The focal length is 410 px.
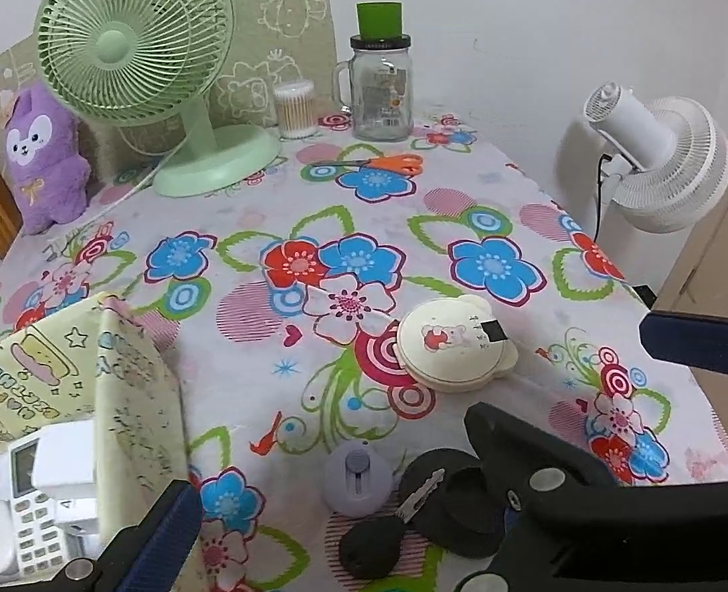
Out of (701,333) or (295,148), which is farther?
(295,148)

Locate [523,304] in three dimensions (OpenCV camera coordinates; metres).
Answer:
(0.122, 0.004, 0.297)

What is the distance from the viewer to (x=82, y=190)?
1.521ft

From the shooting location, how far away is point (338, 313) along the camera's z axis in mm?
297

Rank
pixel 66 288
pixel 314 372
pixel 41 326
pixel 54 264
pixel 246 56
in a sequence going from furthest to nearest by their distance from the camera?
pixel 246 56 > pixel 54 264 > pixel 66 288 > pixel 314 372 > pixel 41 326

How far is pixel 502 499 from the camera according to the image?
3.02 inches

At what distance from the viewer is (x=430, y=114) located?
58.0 centimetres

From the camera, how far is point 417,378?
0.252 meters

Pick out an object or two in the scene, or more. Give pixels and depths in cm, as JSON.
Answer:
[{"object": "box", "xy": [133, 400], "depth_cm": 16.6}, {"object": "remote", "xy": [31, 519], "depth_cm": 15.9}, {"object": "key", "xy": [380, 539], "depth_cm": 18.1}]

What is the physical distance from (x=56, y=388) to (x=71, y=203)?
14.71 inches

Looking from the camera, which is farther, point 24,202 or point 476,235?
point 24,202

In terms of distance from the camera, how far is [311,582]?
0.168 metres

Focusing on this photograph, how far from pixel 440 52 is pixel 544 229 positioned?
1.260 ft

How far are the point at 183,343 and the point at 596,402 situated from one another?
0.976ft

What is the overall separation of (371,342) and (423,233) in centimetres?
13.0

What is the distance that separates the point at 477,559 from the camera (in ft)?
0.570

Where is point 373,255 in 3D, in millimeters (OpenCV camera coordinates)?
(8, -34, 340)

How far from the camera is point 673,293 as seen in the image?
3.548 feet
